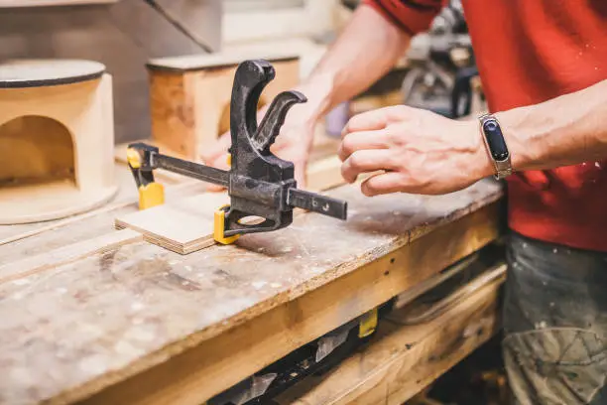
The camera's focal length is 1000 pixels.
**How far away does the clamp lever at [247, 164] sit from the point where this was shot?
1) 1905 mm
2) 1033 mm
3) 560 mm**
2

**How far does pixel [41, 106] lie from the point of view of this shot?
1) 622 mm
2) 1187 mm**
2

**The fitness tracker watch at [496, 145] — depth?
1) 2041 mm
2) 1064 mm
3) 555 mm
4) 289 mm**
2

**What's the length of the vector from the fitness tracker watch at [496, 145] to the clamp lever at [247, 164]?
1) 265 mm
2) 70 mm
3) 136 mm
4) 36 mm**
1

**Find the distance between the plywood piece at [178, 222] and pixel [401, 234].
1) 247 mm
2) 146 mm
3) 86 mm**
1

